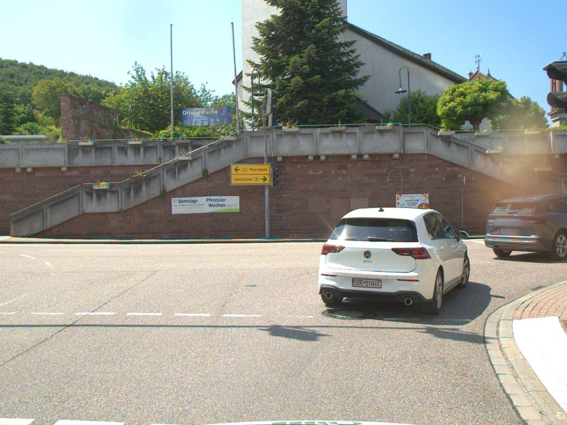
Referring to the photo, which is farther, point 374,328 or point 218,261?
point 218,261

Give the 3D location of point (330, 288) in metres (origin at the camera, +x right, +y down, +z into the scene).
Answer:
(0.66, 1.02, 8.01)

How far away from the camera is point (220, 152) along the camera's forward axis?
1157 inches

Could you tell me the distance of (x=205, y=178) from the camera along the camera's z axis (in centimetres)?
2954

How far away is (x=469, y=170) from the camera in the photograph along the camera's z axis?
29587 mm

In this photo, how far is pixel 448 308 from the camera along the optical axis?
28.0 feet

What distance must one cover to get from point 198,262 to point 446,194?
1806 centimetres

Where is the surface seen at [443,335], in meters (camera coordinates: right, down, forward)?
(1.92, 1.41, 6.86)

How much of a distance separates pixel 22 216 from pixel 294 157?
1423 centimetres

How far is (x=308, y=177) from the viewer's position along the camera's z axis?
29546 millimetres

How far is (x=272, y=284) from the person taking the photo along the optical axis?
35.1 feet

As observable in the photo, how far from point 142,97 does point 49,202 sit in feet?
67.8

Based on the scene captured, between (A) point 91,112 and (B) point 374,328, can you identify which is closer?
(B) point 374,328

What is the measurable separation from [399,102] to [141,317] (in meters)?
38.4

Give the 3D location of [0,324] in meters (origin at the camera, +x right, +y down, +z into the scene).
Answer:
(-3.57, 1.36, 7.26)

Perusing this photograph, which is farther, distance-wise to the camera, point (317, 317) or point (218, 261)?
point (218, 261)

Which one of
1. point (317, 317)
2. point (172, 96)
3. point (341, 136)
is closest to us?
point (317, 317)

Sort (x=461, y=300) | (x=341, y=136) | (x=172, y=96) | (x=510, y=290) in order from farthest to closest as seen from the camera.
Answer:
(x=172, y=96) → (x=341, y=136) → (x=510, y=290) → (x=461, y=300)

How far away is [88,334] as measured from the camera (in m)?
6.77

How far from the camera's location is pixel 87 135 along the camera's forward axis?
37.9 meters

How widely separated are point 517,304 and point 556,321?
0.93 metres

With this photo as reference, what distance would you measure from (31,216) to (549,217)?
24.8 meters

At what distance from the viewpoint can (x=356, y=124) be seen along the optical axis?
34.4 m
